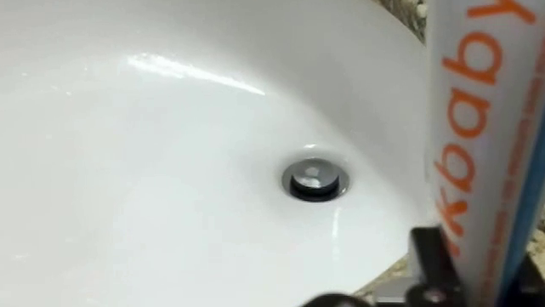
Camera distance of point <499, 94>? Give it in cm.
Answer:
About 11.1 cm
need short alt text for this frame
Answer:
Wrist-camera view of a white bathroom-style sink with a printed package held up close on the right.
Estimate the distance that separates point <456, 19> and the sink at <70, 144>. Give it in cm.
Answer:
About 39.1 cm
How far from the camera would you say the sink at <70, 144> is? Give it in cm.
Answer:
About 46.2 cm
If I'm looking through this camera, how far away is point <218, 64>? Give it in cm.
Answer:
About 53.7 cm
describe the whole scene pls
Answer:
A camera looks down into a glossy white basin with a round metal drain stopper. A pale item with bold printed lettering stands close to the camera on the right, with dark gripper parts at the bottom edge. Bits of speckled tan countertop show around the basin's rim.
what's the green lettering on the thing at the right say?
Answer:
The lettering is orange, not green, and the readable part looks like "kbaby".
